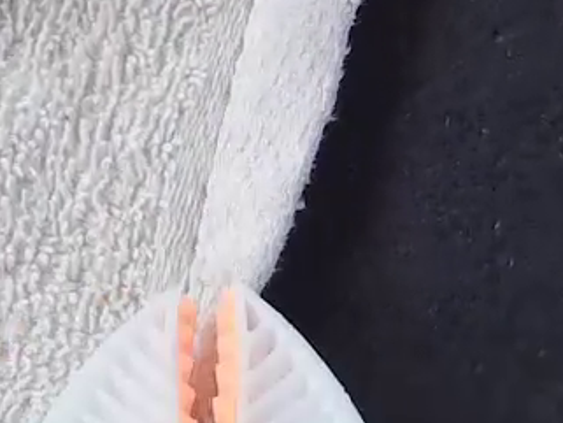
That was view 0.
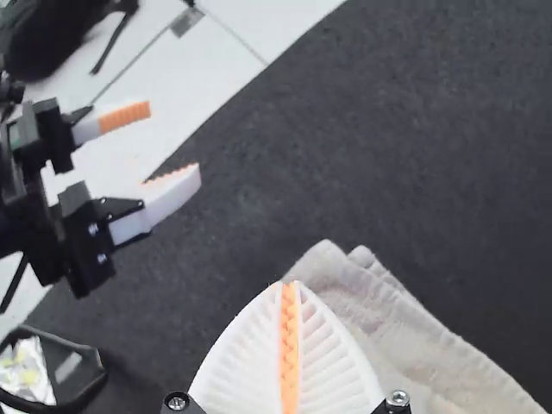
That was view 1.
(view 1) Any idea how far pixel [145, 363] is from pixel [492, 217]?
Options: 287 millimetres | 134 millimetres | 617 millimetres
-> 287 millimetres
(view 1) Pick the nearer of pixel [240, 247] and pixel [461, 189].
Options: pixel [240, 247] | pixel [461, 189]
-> pixel [461, 189]
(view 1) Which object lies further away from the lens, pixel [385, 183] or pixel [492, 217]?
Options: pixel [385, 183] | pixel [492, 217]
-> pixel [385, 183]
